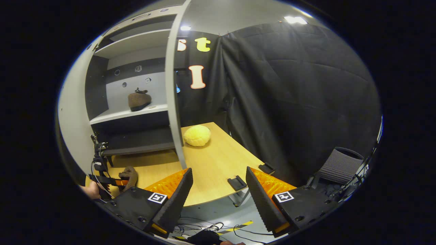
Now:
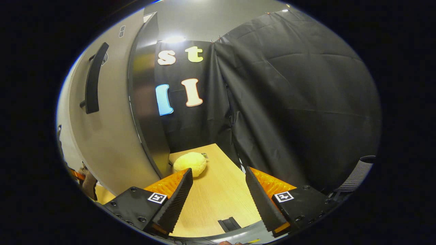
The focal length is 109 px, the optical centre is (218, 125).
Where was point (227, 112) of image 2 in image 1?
[225, 97]
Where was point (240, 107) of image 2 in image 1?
[237, 94]
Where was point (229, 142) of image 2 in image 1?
[223, 122]
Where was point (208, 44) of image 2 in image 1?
[215, 37]
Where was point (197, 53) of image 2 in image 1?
[205, 43]
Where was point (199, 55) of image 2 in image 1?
[207, 46]
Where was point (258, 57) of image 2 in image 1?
[260, 57]
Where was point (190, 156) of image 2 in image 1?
[200, 127]
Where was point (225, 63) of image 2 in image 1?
[228, 56]
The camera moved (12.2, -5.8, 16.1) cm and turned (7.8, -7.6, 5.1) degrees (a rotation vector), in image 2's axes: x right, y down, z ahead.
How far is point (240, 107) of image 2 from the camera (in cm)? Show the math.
Same point in image 1: (237, 94)
Lens distortion: too large to triangulate
Estimated depth: about 88.8 cm
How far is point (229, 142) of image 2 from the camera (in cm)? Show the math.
Same point in image 1: (223, 122)
Lens distortion: small
Without the rotation = (223, 122) rotated by (-7.8, 7.6, -5.1) degrees = (238, 136)
Parallax in x = 238 - 229 = 9 px, too small to triangulate
Estimated depth: about 108.5 cm
